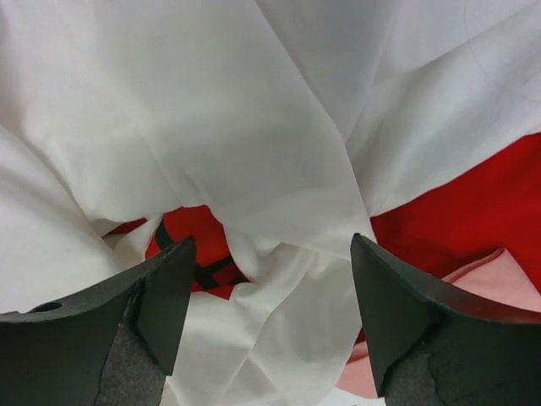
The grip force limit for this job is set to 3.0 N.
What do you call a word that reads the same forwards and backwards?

A palindrome.

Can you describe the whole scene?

A pile of loosely crumpled cloth fills most of the view, with white fabric lying over red and pink pieces. Some of the red cloth has dark stripes. Two dark gripper fingers reach in from the lower left and lower right.

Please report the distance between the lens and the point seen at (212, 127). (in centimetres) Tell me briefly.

Depth: 14.1 cm.

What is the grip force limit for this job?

The grip force limit is 3.0 N.

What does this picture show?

It shows a close view of crumpled white, red and pink fabric, with two dark gripper fingers at the bottom.

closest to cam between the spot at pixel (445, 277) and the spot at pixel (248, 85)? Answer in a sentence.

That would be the spot at pixel (248, 85).

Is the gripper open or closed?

It is open.

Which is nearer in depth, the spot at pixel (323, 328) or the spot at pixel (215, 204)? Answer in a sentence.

The spot at pixel (215, 204) is nearer the lens.

